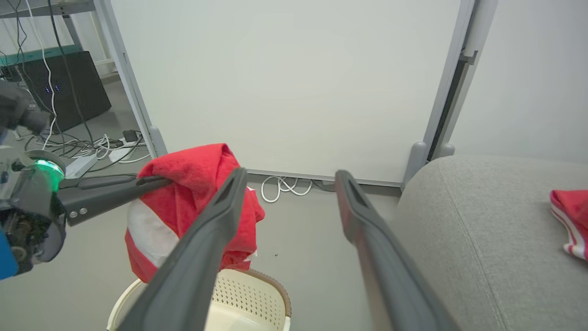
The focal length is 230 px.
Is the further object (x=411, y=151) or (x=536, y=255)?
(x=411, y=151)

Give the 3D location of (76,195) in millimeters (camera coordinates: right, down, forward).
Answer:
(-155, 23, 155)

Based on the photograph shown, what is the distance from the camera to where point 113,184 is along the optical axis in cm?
17.8

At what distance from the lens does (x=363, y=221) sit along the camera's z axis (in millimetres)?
74

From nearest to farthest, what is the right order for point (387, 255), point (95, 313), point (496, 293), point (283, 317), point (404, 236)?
point (387, 255)
point (496, 293)
point (283, 317)
point (404, 236)
point (95, 313)

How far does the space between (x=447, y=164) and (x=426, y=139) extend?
0.298m

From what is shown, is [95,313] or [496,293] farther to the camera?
[95,313]

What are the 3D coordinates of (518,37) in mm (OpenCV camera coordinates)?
(526, -294, 487)

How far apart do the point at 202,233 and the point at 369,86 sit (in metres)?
0.647

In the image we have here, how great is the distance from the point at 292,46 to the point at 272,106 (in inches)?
7.30

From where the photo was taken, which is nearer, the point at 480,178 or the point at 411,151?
the point at 480,178

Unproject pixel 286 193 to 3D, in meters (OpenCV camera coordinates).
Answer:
(-0.023, 0.116, 0.863)

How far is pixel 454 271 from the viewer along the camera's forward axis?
0.260 m

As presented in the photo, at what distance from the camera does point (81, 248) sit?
672mm

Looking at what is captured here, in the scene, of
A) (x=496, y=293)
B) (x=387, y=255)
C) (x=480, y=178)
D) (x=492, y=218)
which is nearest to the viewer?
(x=387, y=255)

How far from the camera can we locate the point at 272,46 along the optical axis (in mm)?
619

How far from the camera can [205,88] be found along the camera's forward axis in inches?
28.64

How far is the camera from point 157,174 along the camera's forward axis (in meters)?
0.187

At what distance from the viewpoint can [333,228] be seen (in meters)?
0.713

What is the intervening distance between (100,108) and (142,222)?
2181 mm

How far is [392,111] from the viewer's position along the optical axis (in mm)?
648

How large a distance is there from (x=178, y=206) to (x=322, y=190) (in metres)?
0.711

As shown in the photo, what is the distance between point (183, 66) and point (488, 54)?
0.841m
